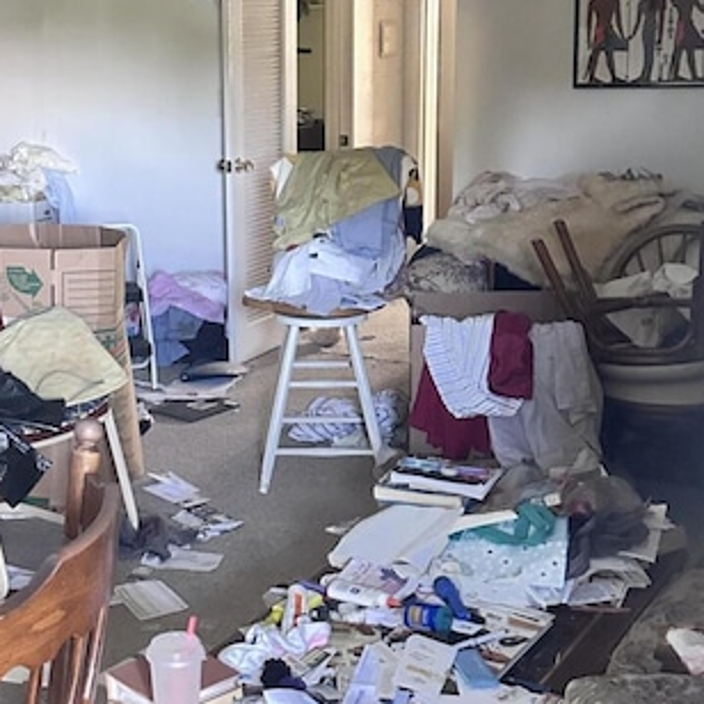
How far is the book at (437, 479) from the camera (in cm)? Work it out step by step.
Edge pixels: (379, 475), (495, 485)
Real span ≈ 28.7 cm
Apparent span = sqrt((495 - 379)^2 + (485 - 475)^2) = 116 px
Focal length ≈ 1290 px
Distance = focal length * real span / apparent span = 1290 * 28.7 / 116 = 319.2 cm
